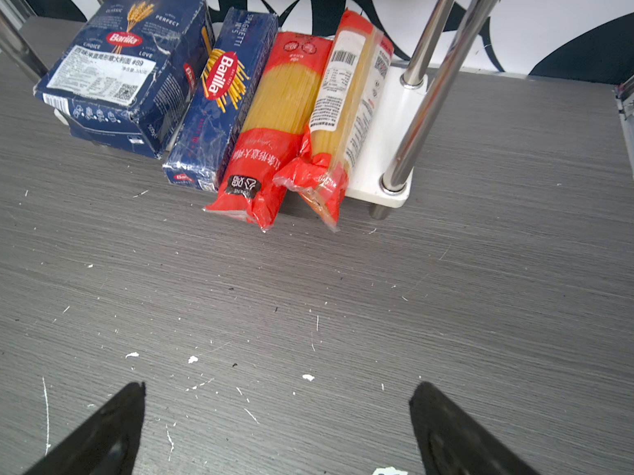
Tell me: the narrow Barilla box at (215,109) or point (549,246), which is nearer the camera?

the narrow Barilla box at (215,109)

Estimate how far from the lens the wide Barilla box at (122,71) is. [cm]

roughly 29.2 cm

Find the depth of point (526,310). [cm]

roughly 35.6 cm

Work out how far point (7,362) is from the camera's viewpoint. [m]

roughly 0.288 m

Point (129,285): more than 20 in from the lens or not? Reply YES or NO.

NO

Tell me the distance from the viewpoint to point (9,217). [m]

roughly 0.356 m

